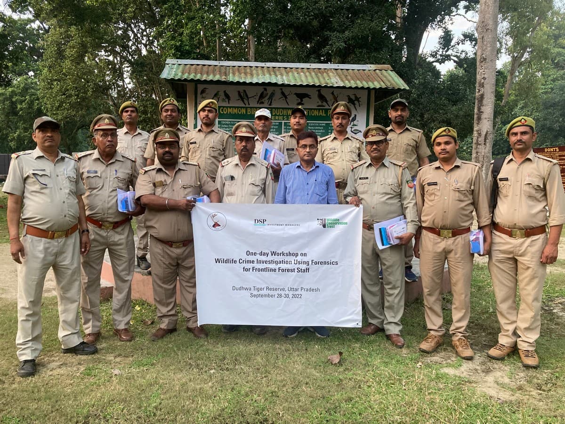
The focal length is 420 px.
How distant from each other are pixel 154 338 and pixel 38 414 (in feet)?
4.28

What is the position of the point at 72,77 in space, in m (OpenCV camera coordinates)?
(-9.76, -6.24, 19.50)

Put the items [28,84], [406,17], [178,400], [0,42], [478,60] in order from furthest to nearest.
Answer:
[28,84] → [406,17] → [0,42] → [478,60] → [178,400]

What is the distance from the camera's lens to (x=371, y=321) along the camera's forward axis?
4.30 m

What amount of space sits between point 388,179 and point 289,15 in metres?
12.9

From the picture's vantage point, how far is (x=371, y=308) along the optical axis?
4.29 metres

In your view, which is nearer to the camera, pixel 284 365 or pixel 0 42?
pixel 284 365

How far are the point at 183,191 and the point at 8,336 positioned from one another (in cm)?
227

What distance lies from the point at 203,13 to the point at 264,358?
48.9 ft

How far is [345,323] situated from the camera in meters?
3.94

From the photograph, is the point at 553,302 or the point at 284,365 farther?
the point at 553,302

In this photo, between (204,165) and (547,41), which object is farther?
(547,41)

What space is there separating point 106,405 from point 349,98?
668 centimetres

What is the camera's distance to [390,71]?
8.48 m

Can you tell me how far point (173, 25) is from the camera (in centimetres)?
1638

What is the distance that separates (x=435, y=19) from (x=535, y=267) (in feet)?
60.1

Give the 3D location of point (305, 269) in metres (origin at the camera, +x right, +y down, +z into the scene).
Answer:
(0.22, 0.54, 3.95)

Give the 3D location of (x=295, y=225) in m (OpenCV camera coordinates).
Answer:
(0.13, 0.13, 3.93)

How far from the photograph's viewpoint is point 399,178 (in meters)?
4.04

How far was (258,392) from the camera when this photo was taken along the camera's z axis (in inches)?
122

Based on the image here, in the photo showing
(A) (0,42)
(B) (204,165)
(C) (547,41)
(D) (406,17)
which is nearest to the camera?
(B) (204,165)

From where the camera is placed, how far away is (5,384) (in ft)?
10.5

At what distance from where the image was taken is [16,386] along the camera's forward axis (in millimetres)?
3189
